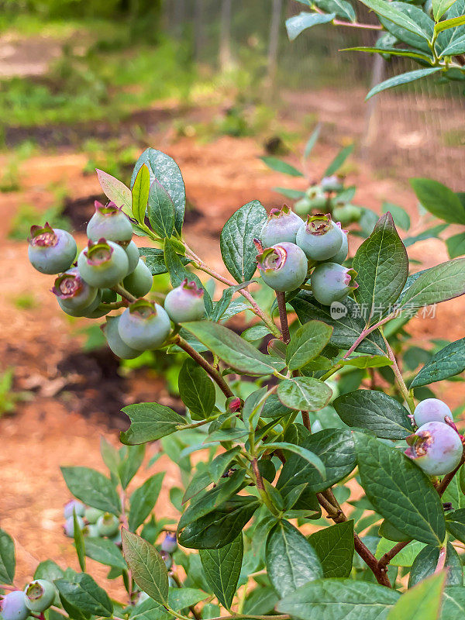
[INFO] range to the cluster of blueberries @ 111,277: 209 millimetres.
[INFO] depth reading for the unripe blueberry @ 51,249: 218 millimetres.
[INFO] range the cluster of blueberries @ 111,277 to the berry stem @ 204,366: 40 millimetres.
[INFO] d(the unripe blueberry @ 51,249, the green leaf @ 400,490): 103 millimetres.
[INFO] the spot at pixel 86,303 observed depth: 215 millimetres.
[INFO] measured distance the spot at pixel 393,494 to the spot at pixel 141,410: 71 millimetres.
